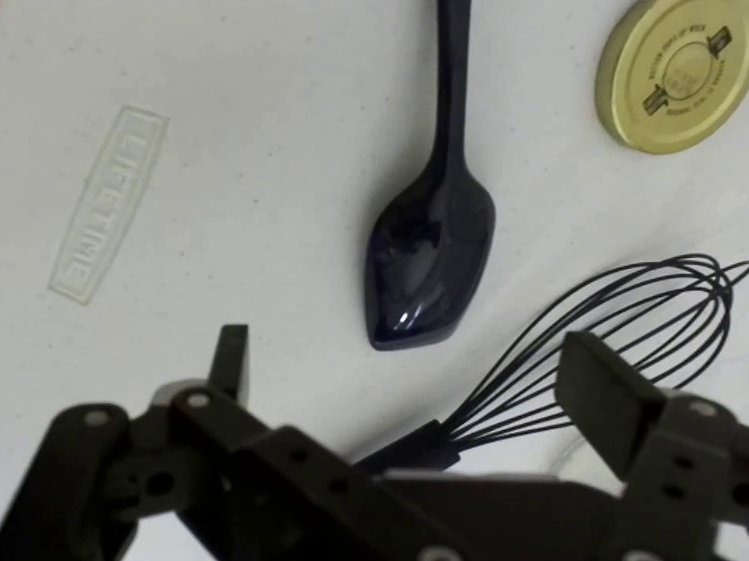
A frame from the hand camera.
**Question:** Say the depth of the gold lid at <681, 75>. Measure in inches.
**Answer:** 9

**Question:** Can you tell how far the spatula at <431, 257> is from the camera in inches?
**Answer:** 9

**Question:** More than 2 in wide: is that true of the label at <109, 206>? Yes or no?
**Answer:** no

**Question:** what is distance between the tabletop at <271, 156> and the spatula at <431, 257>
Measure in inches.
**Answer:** 3

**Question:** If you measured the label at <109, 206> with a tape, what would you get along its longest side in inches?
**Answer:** 3

